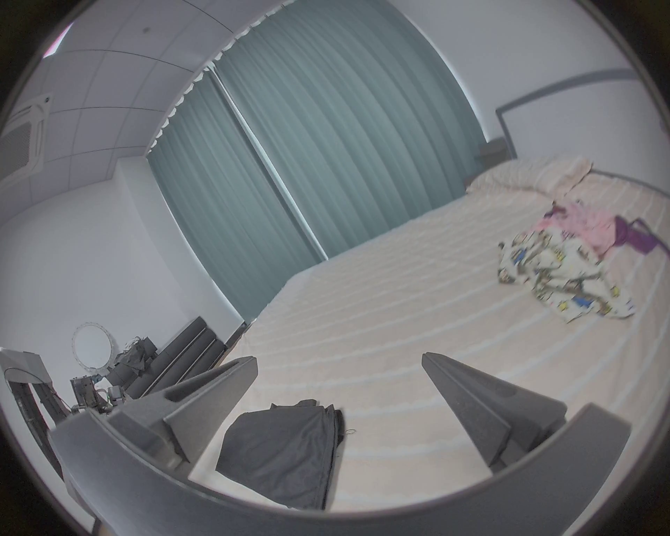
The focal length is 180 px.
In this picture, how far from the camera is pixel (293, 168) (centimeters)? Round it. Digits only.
144
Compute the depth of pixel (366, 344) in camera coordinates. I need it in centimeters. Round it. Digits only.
44
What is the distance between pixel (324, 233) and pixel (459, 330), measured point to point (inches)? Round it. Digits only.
57
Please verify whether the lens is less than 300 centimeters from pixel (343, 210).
yep
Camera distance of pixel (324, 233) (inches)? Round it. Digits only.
65
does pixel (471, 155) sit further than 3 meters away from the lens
nope
